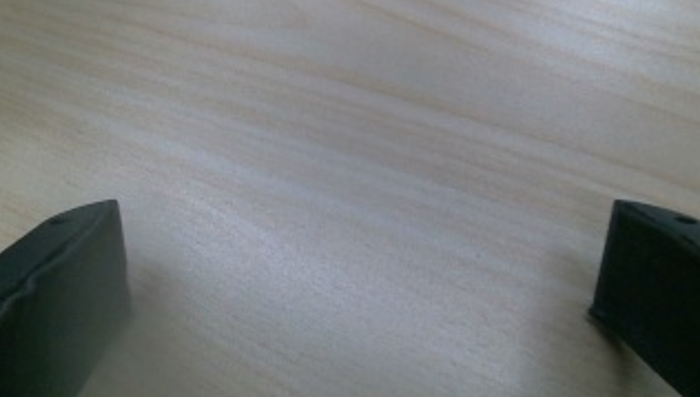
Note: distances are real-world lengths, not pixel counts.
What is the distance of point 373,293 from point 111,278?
50 millimetres

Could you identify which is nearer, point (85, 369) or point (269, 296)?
point (85, 369)

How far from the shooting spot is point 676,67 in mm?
128

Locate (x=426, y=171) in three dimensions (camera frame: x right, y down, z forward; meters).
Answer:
(0.017, -0.006, 0.112)

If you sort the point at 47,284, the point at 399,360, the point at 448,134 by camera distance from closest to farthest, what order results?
the point at 47,284
the point at 399,360
the point at 448,134

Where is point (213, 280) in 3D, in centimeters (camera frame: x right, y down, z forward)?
(-2.8, 1.7, 9.8)

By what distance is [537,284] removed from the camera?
0.336ft

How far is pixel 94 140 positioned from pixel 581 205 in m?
0.11

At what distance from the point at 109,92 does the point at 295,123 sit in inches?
1.88

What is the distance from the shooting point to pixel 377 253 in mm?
103

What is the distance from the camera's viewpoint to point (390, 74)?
12.3 centimetres

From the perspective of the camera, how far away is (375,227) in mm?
106

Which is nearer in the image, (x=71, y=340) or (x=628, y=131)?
(x=71, y=340)

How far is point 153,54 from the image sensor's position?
122 millimetres

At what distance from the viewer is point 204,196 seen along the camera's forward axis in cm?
10.6

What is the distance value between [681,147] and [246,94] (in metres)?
0.10

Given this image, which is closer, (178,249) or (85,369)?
(85,369)

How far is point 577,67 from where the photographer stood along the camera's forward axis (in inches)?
4.99

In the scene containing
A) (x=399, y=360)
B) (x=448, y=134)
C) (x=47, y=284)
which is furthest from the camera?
(x=448, y=134)

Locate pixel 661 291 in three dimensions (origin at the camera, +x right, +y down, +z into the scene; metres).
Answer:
(0.046, 0.014, 0.074)

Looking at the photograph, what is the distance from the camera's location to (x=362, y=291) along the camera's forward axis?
99 millimetres

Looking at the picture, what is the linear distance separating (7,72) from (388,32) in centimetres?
10.0

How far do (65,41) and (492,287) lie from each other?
123mm
